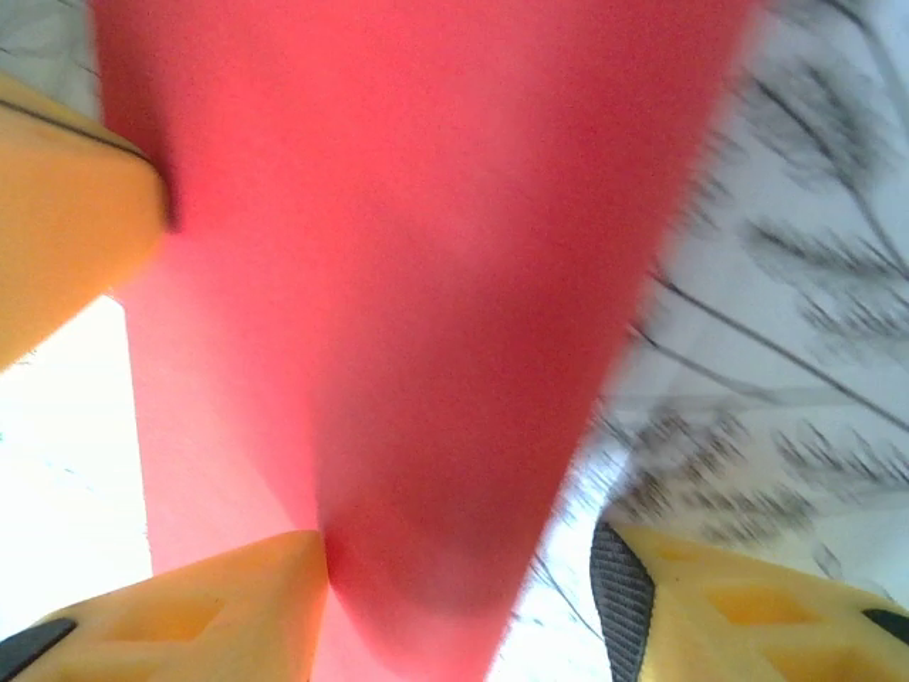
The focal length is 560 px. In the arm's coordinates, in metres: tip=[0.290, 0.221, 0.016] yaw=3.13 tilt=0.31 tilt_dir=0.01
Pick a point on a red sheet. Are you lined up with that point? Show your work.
Red sheet: at (428, 191)
Spot straight below the gripper: (467, 546)
Gap right in the picture ≈ -0.006 m
Gap up in the picture ≈ 0.059 m
Picture right, in the arm's axes = (cos(yaw), sin(yaw)) = (cos(3.13), sin(3.13)) = (-1.000, 0.012)
Picture up, in the arm's axes = (-sin(yaw), cos(yaw)) = (-0.012, -1.000)
Move = gap right · picture right + gap up · picture up = -0.006 · (-1.000, 0.012) + 0.059 · (-0.012, -1.000) = (0.005, -0.059) m
Goal = tip + move = (0.290, 0.221) + (0.005, -0.059) = (0.295, 0.162) m
Length of the move = √(0.005² + (-0.059)²) = 0.059 m
Lined up (within 0.02 m)? 0.059 ≥ 0.02, so no
